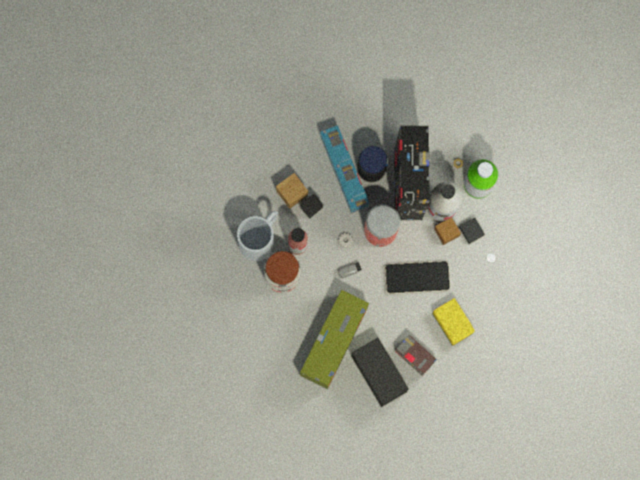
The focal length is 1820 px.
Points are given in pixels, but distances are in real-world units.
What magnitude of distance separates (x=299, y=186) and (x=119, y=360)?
1.794ft

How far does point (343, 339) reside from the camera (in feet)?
12.848

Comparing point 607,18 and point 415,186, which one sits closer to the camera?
point 415,186

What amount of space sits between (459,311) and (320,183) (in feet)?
1.387

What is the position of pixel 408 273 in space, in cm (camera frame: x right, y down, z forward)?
(19.5, 7.4, 401.3)

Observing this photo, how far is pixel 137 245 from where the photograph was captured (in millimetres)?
4021

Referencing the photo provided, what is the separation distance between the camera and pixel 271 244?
3943mm

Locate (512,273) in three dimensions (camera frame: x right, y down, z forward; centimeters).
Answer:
(42.5, 7.4, 402.6)

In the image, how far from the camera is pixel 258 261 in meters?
4.020

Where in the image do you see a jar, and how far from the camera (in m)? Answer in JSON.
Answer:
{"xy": [282, 271], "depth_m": 3.916}

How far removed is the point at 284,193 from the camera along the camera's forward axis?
399.9 cm

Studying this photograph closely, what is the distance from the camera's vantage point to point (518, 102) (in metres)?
4.102

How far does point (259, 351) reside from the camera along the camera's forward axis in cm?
398.2

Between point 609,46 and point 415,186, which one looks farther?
point 609,46

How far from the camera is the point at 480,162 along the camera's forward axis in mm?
3956

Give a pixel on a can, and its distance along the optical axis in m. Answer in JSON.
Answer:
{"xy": [382, 225], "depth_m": 3.929}

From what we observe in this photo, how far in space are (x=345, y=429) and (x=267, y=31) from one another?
915 mm

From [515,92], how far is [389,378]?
28.41 inches
